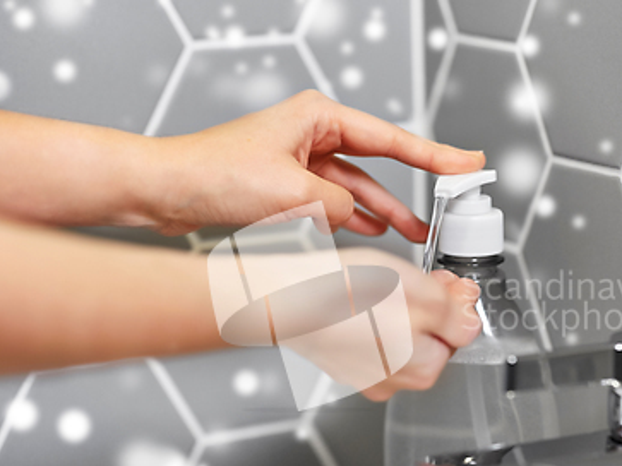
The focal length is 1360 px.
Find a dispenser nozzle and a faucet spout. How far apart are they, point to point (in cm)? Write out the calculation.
Dispenser nozzle: at (461, 184), depth ≈ 59.9 cm
Faucet spout: at (610, 456), depth ≈ 53.2 cm
Gap across the image ≈ 12.5 cm
Depth gap = 59.9 − 53.2 = 6.7 cm
Straight-line distance = √(gap across the image² + depth gap²) = √(12.5² + 6.7²) = 14.2 cm
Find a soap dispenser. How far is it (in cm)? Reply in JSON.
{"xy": [465, 393], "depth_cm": 64.9}
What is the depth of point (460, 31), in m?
0.722
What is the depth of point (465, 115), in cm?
73.0
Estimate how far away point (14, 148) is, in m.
0.614
